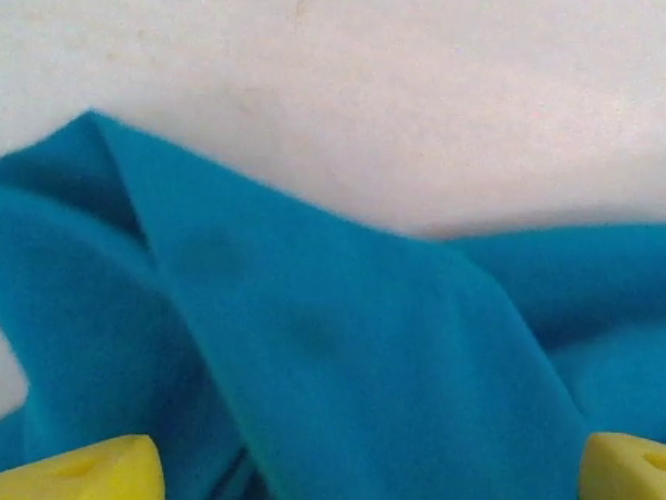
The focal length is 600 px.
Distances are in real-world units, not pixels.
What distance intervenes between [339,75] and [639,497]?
106 mm

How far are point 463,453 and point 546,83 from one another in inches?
3.68

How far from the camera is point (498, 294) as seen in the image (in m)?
0.135

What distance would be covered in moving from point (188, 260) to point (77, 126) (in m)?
0.039

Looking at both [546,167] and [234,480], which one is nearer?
[234,480]

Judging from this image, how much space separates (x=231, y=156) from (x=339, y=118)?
0.089ft

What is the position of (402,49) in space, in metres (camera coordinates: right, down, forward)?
(0.017, -0.048, 0.143)

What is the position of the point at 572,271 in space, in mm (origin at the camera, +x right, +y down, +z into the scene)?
(60, 5, 148)

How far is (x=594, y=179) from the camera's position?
0.159 meters

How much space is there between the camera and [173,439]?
5.26 inches

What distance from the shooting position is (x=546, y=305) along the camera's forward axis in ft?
0.483

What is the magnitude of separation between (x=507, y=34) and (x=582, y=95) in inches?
1.04

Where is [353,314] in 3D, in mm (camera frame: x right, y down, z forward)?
(5, 14, 130)

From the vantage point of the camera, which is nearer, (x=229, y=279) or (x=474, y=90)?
(x=229, y=279)

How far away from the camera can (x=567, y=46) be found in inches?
5.94

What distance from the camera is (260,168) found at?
0.142 meters

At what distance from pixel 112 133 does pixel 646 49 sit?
13.6cm

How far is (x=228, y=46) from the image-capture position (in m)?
0.136

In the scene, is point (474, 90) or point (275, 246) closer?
point (275, 246)

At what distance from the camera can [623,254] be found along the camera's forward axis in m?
0.149

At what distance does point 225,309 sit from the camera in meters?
0.123
